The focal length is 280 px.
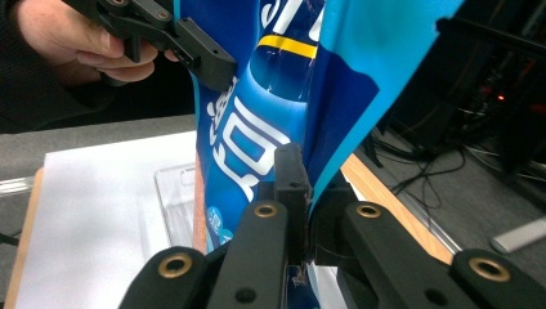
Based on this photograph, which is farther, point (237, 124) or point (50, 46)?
point (50, 46)

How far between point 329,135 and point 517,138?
2097 mm

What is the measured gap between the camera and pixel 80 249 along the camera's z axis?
374 mm

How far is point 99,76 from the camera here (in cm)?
25.6

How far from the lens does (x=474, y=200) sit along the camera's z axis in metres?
1.43

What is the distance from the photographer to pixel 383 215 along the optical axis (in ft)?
0.23

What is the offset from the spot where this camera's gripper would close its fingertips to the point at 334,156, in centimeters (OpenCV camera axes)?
(0.8, -0.6, -3.4)

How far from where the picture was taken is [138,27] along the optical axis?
0.15 metres

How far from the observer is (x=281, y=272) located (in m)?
0.05

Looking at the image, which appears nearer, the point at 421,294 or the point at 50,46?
the point at 421,294

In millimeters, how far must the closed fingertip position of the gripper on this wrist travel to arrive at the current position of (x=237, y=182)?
48

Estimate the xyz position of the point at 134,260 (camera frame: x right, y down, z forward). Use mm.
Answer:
(-183, 141, 369)

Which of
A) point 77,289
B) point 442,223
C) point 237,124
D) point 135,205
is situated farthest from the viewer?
point 442,223

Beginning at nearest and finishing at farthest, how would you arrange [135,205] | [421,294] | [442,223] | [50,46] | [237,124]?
[421,294] → [237,124] → [50,46] → [135,205] → [442,223]

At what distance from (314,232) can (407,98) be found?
1.66 m

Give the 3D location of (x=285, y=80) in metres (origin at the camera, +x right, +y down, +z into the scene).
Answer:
(0.005, -0.029, 0.110)

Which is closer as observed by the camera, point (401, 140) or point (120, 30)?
point (120, 30)

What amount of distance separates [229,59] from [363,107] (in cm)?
9.2

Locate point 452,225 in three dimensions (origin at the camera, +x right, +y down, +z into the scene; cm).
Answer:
(83.5, 33.3, 128.9)

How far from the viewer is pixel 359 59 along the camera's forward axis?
0.224 ft

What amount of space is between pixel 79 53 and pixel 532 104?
2.09 metres

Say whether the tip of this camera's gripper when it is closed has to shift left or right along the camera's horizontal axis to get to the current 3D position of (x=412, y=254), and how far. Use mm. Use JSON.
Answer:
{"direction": "right", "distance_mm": 20}

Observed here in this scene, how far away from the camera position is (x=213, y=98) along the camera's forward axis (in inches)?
6.75

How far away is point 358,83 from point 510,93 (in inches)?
81.32

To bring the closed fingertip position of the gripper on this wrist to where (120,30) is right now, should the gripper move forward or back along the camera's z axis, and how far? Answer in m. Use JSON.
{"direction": "forward", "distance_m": 0.047}

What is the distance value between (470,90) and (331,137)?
5.330ft

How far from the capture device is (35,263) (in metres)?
0.35
